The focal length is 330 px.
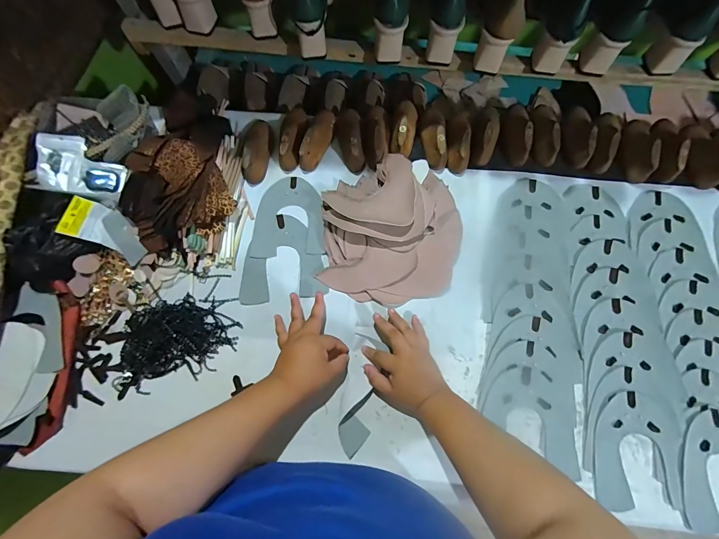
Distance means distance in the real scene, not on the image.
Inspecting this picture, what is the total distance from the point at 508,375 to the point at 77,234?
764 mm

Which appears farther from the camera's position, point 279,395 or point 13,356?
point 13,356

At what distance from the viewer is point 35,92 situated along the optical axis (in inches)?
27.43

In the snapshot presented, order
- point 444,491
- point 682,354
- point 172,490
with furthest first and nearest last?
point 682,354 > point 444,491 > point 172,490

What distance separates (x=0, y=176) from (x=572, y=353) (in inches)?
40.67

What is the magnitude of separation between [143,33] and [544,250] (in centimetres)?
85.4

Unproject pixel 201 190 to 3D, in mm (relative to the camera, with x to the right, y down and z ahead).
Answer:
(-279, -140, 588)

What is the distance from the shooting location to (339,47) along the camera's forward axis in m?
0.61

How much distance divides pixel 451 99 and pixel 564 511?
2.858ft

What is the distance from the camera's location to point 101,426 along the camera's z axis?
544 millimetres

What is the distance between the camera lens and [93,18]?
75.2cm

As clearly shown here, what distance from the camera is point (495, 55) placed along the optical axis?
565mm

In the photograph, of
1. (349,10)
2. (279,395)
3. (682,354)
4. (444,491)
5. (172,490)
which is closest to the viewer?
(172,490)

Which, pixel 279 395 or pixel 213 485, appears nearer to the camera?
pixel 213 485

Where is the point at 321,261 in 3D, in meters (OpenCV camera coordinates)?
(-0.070, -0.014, 0.616)

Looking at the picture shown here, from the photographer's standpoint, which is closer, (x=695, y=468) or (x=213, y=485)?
(x=213, y=485)

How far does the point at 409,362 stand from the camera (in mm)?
520

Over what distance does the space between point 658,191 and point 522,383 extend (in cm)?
46.7

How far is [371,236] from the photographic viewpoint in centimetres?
57.5

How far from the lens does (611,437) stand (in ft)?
1.73

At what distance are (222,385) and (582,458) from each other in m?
0.59

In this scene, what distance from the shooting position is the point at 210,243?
0.60 m

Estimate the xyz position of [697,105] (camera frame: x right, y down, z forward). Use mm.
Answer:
(877, -424, 866)
